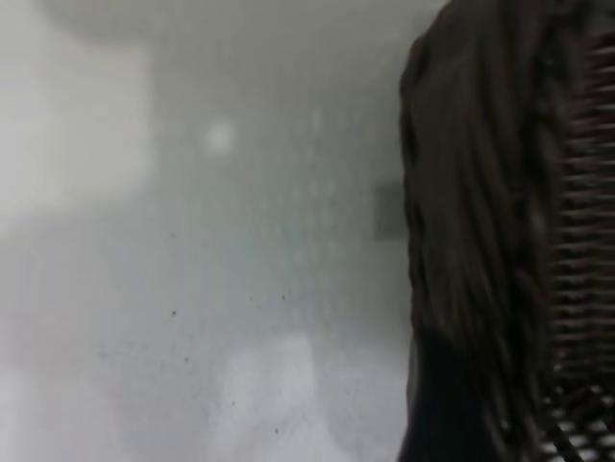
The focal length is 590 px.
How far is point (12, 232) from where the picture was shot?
185 millimetres

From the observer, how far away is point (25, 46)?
0.554 ft

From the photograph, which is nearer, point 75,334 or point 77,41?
point 77,41

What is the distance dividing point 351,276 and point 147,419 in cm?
9.0

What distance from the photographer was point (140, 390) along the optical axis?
21.1 cm

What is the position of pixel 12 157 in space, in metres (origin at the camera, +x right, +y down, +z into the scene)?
(-0.090, -0.024, 0.178)

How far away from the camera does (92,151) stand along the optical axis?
0.597ft

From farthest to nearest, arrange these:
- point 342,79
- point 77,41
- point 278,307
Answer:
point 278,307 > point 342,79 > point 77,41

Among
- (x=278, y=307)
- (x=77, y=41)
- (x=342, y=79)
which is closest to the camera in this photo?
(x=77, y=41)

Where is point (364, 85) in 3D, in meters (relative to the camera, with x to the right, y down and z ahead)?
(0.017, -0.050, 0.194)

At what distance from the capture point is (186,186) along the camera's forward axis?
7.55 inches

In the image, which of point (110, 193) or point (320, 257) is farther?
point (320, 257)

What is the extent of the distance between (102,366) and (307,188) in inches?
3.69

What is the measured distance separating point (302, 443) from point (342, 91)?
0.14m

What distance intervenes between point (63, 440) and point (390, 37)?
178mm

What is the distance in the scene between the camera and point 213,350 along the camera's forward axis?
0.697 feet

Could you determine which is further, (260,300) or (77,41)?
(260,300)

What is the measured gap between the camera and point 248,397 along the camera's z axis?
0.22 m

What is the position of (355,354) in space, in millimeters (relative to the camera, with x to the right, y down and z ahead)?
(16, 45, 226)

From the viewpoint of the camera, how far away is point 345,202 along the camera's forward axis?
20.6 centimetres

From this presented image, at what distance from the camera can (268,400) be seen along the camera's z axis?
22.4 cm

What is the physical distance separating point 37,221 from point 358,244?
0.11m

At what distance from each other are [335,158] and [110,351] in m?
0.10
